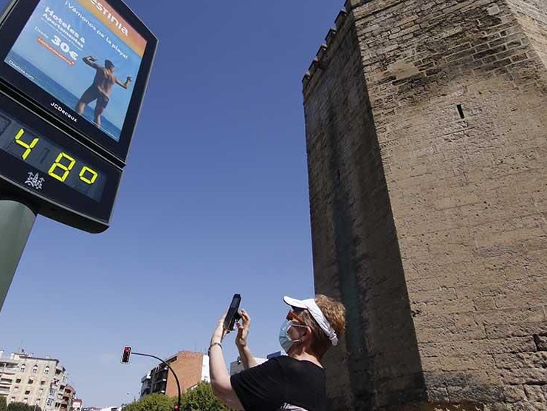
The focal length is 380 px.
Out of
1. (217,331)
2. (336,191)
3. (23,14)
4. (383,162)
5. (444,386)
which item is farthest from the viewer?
(336,191)

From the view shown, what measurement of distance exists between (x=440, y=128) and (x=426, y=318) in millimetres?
3293

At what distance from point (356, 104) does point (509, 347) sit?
5292mm

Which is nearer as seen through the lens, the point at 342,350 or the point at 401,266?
the point at 401,266

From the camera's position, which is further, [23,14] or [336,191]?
[336,191]

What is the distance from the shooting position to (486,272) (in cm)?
555

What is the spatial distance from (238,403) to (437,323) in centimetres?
455

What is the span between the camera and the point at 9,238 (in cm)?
216

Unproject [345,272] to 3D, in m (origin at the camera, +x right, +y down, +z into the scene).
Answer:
(1.40, 1.31, 7.57)

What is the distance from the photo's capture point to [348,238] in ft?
25.4

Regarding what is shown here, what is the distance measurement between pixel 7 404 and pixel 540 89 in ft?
293

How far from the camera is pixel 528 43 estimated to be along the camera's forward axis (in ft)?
22.4

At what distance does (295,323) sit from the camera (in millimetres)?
2032

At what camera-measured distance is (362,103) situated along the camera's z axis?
8.09 meters

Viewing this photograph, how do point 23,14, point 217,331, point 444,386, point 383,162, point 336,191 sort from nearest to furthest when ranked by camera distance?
point 217,331 < point 23,14 < point 444,386 < point 383,162 < point 336,191

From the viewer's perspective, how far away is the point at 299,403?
5.49 feet

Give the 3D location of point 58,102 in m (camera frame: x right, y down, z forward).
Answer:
(-1.66, -0.79, 2.81)

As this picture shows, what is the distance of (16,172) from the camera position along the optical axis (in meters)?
2.31

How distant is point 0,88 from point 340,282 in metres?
6.54

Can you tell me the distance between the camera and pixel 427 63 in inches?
297

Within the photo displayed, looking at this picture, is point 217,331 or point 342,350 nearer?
point 217,331

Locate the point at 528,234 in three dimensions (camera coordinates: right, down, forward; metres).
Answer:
(3.51, 0.40, 5.54)

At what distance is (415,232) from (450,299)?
44.7 inches
